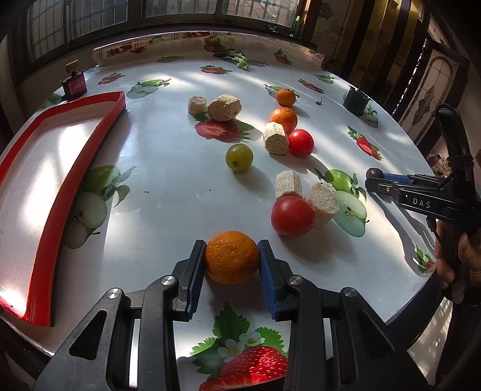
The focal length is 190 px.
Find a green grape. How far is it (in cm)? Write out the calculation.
Position in the image: (239, 156)
Endpoints: (225, 157), (253, 157)
Size in the image = 253 - 225 = 28 px
Physical size ≈ 2.5 cm
Depth = focal length * physical size / size in the image = 190 * 2.5 / 28 = 17.0 cm
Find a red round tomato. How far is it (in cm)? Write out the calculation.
Position in the image: (293, 217)
Endpoints: (291, 236), (295, 196)
Size in the image = sqrt((295 - 291)^2 + (236 - 196)^2) = 40 px
Physical size ≈ 2.9 cm
Depth = focal length * physical size / size in the image = 190 * 2.9 / 40 = 13.8 cm
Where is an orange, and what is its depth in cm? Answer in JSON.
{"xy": [231, 260], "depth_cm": 9.9}
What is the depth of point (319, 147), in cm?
23.0
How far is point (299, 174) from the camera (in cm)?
19.0
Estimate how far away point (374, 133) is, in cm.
31.8
